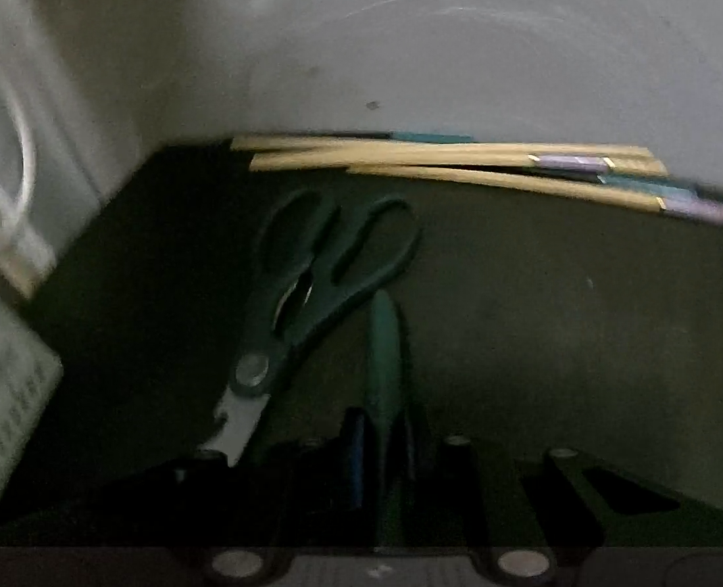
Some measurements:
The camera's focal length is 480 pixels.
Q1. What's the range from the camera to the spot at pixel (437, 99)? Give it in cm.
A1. 28.7 centimetres

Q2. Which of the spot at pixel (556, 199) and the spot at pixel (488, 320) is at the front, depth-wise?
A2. the spot at pixel (488, 320)

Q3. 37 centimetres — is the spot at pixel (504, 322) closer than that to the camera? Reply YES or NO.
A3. YES

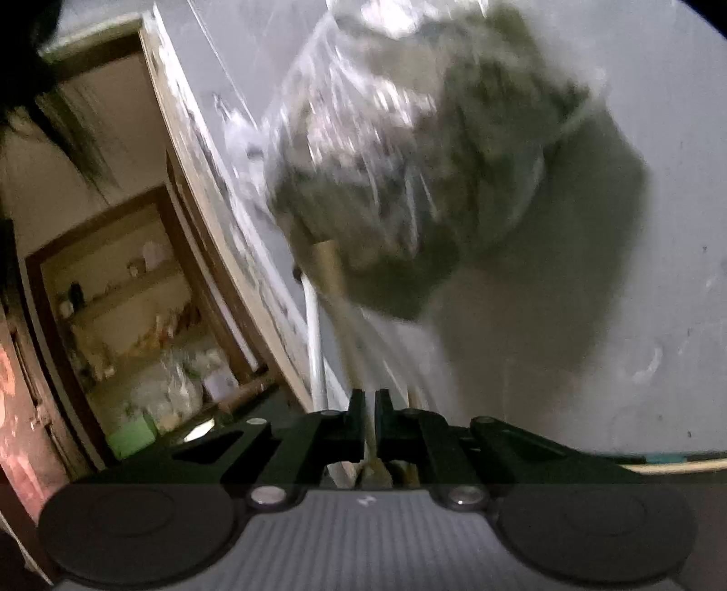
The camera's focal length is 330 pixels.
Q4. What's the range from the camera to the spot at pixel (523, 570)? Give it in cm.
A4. 3.4 centimetres

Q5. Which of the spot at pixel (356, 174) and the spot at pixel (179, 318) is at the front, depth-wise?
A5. the spot at pixel (356, 174)

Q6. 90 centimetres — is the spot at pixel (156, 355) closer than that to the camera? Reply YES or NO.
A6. NO

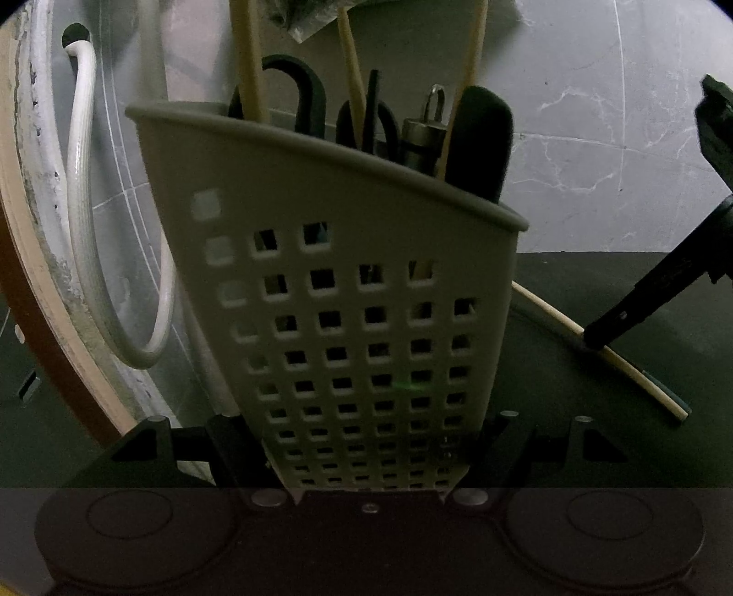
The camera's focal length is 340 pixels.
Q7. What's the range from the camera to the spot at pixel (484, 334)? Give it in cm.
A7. 7.6 centimetres

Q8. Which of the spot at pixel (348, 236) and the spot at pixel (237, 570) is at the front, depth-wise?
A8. the spot at pixel (237, 570)

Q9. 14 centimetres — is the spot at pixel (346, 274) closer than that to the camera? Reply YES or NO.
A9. YES

